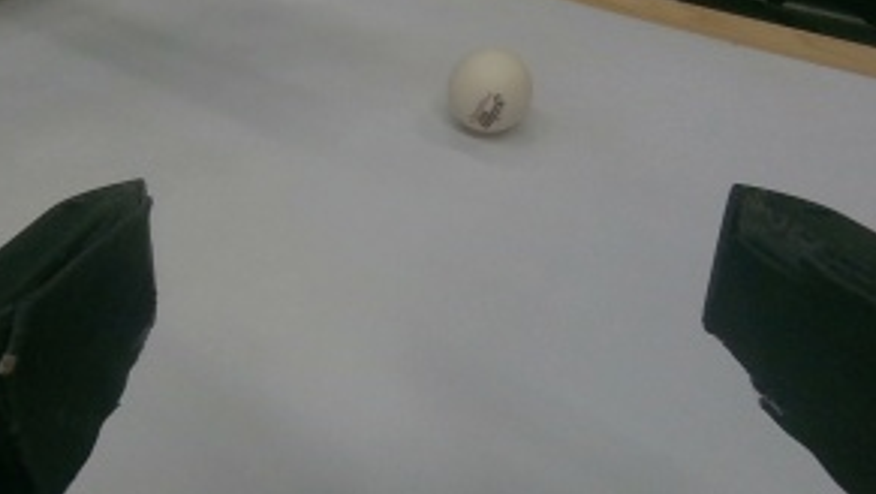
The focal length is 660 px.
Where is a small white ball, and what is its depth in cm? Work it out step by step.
Location: (489, 82)
Edge pixels: (490, 49), (490, 131)
Apparent span = 131 - 49 = 82 px
True span ≈ 3.8 cm
Depth = focal length * true span / apparent span = 660 * 3.8 / 82 = 30.6 cm
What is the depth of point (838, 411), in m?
0.067
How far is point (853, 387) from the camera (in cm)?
6.5
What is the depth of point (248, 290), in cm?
23.9
